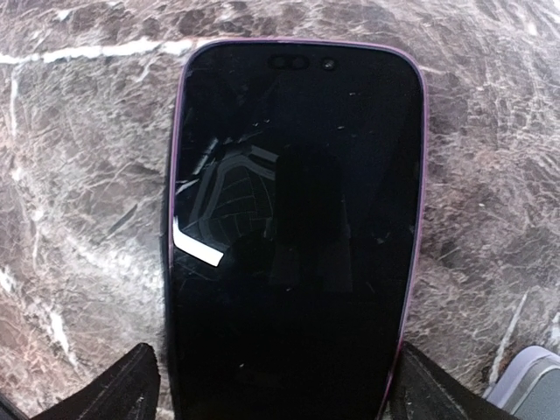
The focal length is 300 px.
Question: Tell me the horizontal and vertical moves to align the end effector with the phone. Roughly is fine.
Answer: right 0 cm, then up 5 cm

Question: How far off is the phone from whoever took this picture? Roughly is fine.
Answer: about 8 cm

